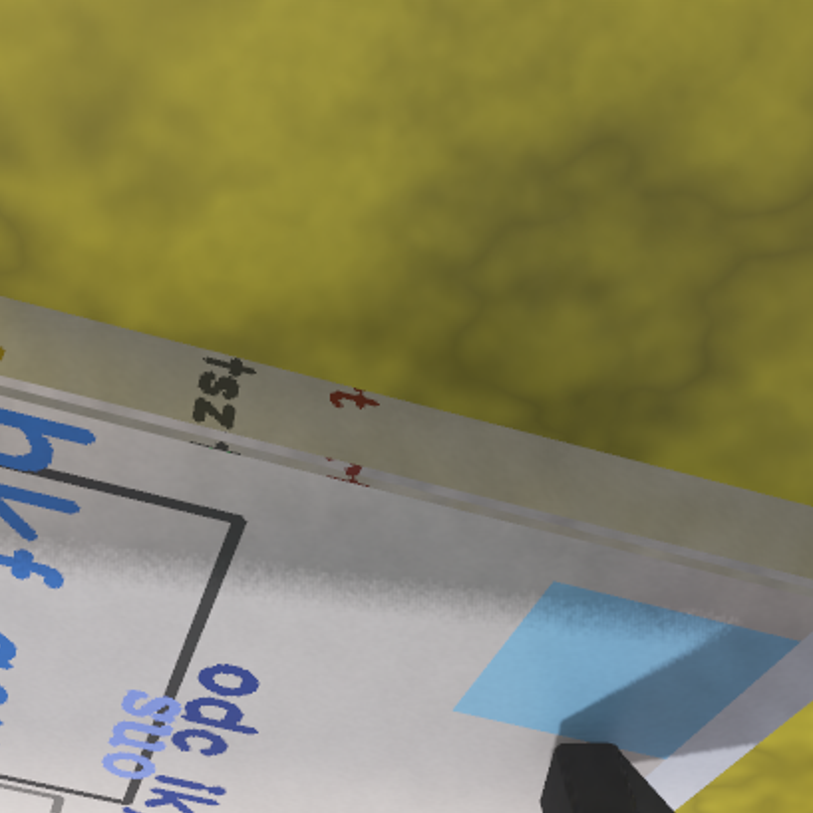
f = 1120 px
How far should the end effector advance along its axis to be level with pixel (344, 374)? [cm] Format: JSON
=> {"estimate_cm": 0.9}
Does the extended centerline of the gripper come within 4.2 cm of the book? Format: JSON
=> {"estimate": true}
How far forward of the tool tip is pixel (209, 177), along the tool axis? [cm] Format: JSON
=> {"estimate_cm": 0.8}
